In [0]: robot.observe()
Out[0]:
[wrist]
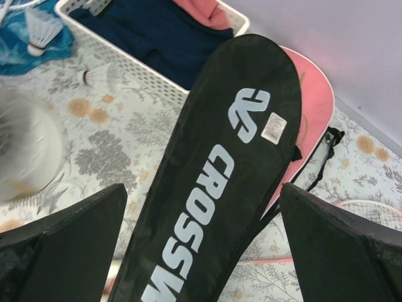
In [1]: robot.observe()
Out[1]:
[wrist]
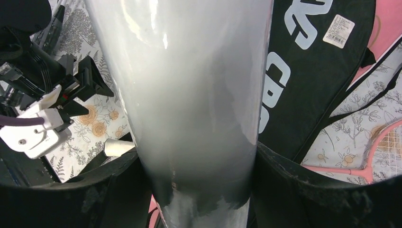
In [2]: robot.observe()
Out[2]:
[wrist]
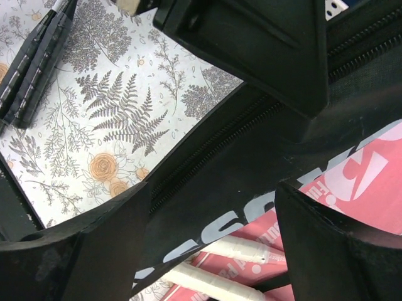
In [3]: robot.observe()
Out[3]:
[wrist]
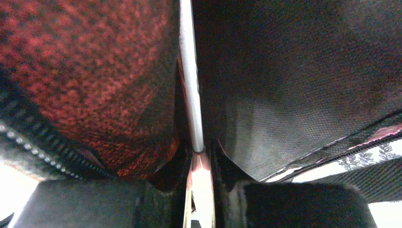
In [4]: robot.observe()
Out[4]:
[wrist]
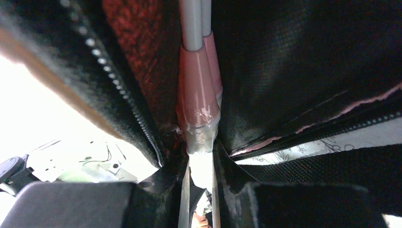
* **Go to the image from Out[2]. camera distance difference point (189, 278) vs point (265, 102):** 18.5 centimeters.
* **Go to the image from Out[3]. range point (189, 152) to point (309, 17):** 10.4 centimeters.
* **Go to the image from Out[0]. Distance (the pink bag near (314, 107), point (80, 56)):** 48.1 centimeters.
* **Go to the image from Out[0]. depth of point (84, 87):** 52.2 centimeters.
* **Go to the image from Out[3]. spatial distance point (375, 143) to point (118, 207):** 13.0 centimeters.
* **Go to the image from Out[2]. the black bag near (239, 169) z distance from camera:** 16.5 centimeters.
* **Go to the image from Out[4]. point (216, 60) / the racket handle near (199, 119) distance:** 3.1 centimeters.
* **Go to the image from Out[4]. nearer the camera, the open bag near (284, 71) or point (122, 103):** Point (122, 103).
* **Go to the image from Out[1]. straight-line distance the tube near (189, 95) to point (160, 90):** 1.0 centimeters.
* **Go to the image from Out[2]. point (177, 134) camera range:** 38.0 centimeters.
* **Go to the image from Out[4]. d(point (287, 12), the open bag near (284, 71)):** 2.5 centimeters.
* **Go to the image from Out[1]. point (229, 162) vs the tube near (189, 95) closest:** The tube near (189, 95).
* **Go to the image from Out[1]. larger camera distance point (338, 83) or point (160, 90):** Point (338, 83).
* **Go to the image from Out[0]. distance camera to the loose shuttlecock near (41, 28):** 48.0 centimeters.
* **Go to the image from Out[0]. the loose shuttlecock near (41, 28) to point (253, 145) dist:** 43.1 centimeters.
